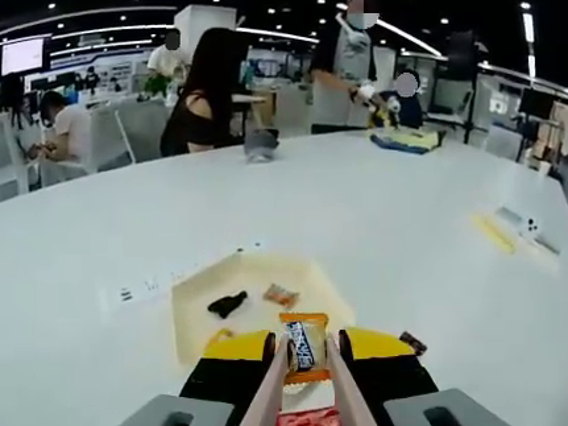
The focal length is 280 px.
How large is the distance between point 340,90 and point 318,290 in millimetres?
1287

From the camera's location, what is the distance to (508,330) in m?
0.277

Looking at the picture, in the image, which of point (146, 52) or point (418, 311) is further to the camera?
point (146, 52)

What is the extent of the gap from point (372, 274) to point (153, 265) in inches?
13.33

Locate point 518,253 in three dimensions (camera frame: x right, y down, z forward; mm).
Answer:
(501, 96, 440)

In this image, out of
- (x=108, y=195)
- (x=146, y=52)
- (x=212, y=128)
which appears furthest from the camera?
(x=146, y=52)

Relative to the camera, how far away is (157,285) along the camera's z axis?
0.361 metres

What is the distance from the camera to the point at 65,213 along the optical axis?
51.3 cm

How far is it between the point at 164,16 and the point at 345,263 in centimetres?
631.7

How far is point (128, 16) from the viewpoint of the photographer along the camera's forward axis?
156.47 inches

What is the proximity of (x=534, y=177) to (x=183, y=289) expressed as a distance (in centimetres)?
159.8

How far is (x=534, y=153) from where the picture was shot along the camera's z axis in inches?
129.87

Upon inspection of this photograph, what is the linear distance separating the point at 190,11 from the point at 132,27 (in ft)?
4.354

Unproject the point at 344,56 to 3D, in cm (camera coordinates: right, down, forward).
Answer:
(32.0, -84.8, 131.8)

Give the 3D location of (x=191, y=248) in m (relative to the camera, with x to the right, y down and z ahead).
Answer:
(-0.154, 0.060, 0.447)

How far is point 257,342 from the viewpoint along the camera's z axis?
3.74 inches

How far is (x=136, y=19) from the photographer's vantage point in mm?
4116

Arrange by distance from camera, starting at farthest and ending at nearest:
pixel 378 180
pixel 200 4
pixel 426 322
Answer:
pixel 200 4, pixel 378 180, pixel 426 322

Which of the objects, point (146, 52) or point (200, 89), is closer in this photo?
point (200, 89)

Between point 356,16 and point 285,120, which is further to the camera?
point 285,120

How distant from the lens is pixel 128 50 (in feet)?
14.260

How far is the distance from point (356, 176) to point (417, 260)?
409 mm

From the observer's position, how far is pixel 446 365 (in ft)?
0.821
